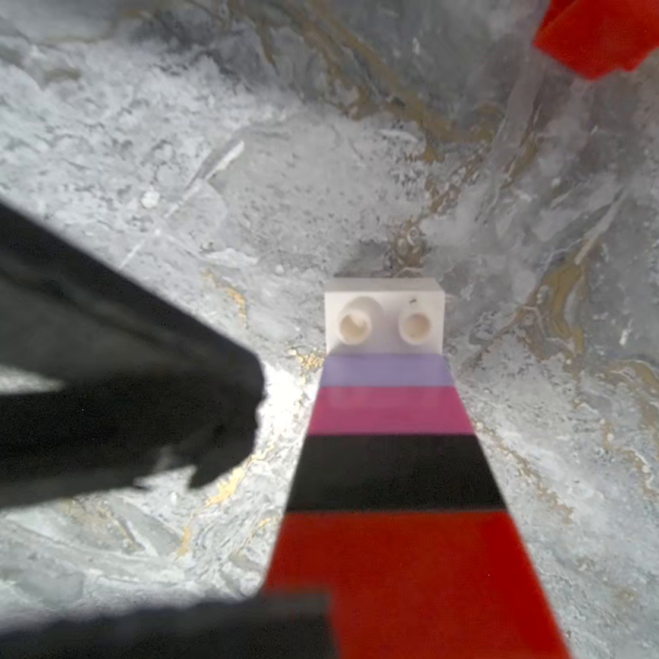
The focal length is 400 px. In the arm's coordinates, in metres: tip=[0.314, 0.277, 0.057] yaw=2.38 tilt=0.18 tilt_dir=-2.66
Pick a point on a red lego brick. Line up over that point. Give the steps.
Red lego brick: at (598, 35)
Spot straight below the gripper: (377, 460)
Gap right in the image ≈ 0.048 m
Gap up in the image ≈ 0.112 m
Image right, in the arm's axes = (cos(yaw), sin(yaw)) = (cos(2.38), sin(2.38)) = (-0.724, 0.690)
Image up, in the arm's axes = (-sin(yaw), cos(yaw)) = (-0.690, -0.724)
Move = gap right × image right + gap up × image up = 0.048 × (-0.724, 0.690) + 0.112 × (-0.690, -0.724) = (-0.112, -0.048) m
Target = tip + move = (0.314, 0.277) + (-0.112, -0.048) = (0.202, 0.229) m
Distance to move = √((-0.112)² + (-0.048)²) = 0.122 m
Lined up before the move (within 0.02 m)? 0.122 ≥ 0.02, so no
